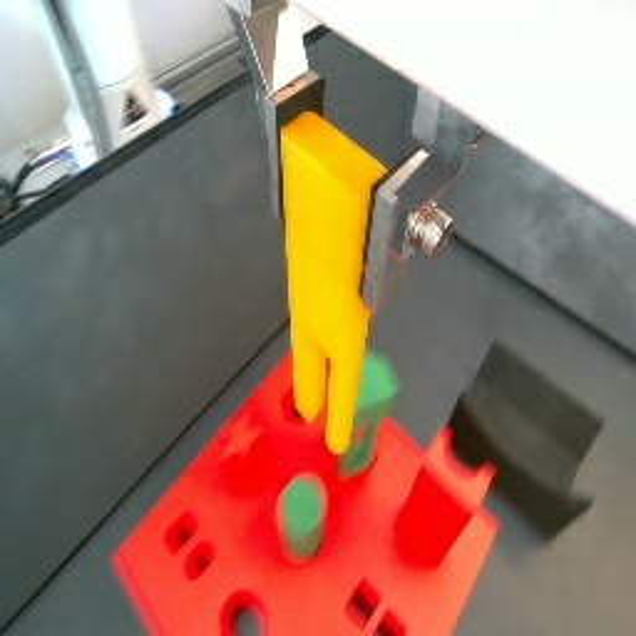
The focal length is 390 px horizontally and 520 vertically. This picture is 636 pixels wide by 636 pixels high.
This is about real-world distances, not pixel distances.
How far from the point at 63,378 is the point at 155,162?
18.4cm

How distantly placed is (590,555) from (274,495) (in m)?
0.302

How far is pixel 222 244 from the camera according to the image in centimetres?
44.7

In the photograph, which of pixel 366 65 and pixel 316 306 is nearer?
pixel 316 306

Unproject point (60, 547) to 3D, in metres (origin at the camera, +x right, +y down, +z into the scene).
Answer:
(-0.233, 0.159, 0.360)

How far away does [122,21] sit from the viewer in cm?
48.0

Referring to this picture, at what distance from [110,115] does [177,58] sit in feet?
1.500

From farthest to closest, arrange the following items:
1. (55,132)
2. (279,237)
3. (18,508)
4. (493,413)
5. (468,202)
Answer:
(55,132) > (468,202) > (279,237) > (493,413) > (18,508)

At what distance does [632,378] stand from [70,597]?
626mm

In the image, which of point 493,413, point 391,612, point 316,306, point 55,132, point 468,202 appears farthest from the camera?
point 55,132

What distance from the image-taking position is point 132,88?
518 millimetres

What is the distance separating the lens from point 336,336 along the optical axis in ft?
0.563

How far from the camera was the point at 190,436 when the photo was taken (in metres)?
0.427

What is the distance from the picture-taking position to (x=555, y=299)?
50.1 centimetres

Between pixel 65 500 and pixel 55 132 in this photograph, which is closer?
pixel 65 500

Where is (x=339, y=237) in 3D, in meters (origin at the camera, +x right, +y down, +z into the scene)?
(0.010, -0.022, 0.137)

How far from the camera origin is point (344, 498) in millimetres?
344

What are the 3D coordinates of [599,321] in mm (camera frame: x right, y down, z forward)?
(359, 1, 477)

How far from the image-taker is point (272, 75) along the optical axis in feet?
0.409

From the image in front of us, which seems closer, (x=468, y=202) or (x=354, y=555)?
(x=354, y=555)

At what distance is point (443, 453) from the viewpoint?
255 millimetres

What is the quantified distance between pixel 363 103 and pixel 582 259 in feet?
1.084

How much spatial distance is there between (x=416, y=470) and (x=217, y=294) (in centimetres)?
25.5
